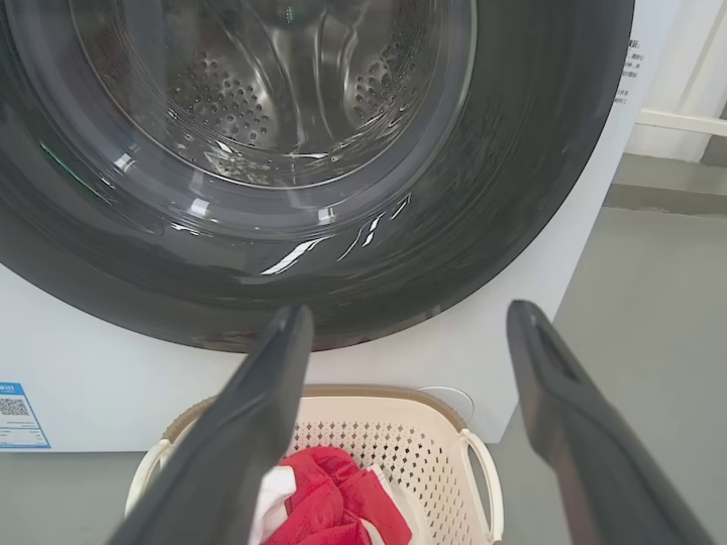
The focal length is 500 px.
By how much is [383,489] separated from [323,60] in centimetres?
45.0

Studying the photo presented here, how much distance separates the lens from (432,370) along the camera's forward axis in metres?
0.55

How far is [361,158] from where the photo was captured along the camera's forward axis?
0.42 meters

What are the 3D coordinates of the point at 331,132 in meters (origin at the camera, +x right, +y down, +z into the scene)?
(-0.026, -0.120, 0.417)

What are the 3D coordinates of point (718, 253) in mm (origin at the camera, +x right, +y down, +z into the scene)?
(898, -44, 1150)

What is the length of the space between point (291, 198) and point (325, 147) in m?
0.06

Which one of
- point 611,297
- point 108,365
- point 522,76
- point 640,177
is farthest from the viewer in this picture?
point 640,177

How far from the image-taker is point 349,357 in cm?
53.1

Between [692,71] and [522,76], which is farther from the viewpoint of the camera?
[692,71]

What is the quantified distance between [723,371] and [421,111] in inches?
31.13

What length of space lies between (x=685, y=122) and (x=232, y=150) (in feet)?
4.81

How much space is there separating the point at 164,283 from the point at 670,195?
140.3 cm

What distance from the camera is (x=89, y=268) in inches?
15.91

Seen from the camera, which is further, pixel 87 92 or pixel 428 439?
pixel 428 439

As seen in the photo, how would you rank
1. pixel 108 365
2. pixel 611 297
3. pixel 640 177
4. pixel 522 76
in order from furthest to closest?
pixel 640 177
pixel 611 297
pixel 108 365
pixel 522 76

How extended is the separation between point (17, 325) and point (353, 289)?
0.31 m

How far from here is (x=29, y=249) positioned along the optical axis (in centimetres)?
39.0

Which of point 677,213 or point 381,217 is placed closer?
point 381,217

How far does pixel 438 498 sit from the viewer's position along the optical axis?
54.5cm

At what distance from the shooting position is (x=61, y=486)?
58.3 cm

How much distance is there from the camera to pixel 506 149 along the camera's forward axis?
1.180 ft

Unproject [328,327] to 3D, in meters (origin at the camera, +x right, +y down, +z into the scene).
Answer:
(-0.029, 0.049, 0.449)

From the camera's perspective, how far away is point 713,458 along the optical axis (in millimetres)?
667
